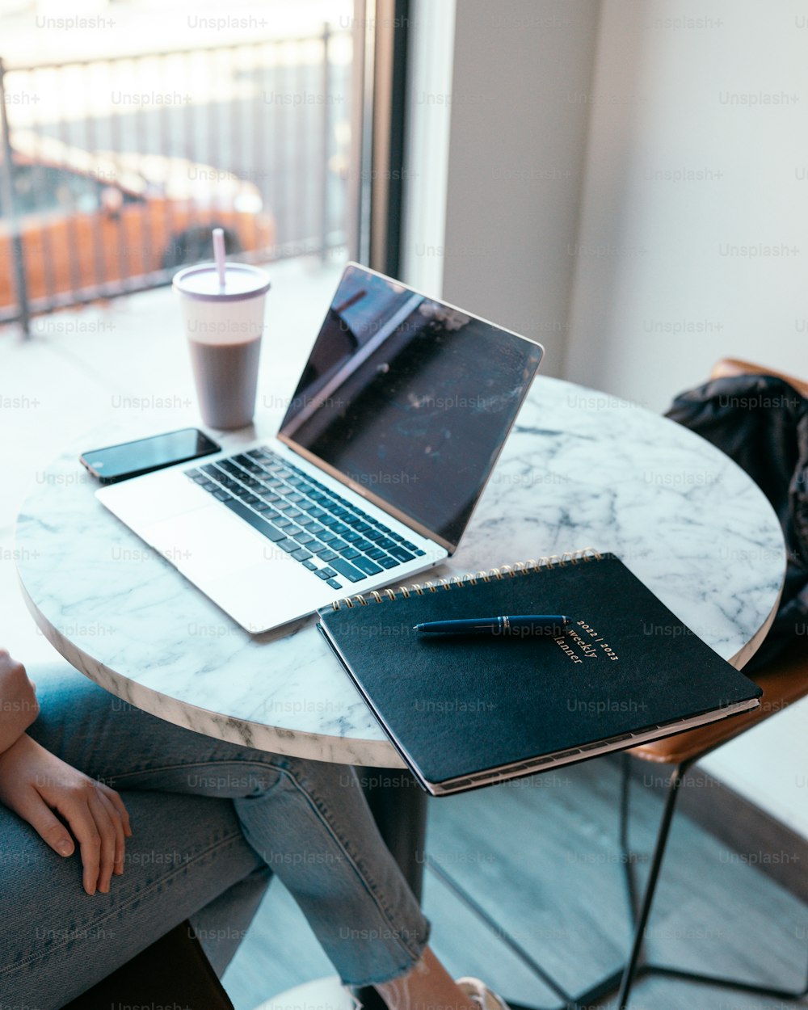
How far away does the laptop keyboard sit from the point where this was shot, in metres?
1.28 metres
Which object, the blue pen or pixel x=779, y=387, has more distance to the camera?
Pixel x=779, y=387
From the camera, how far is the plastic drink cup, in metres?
1.39 metres
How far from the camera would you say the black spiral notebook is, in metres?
1.11 metres
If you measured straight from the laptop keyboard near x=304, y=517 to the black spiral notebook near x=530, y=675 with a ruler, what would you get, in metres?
0.27 metres
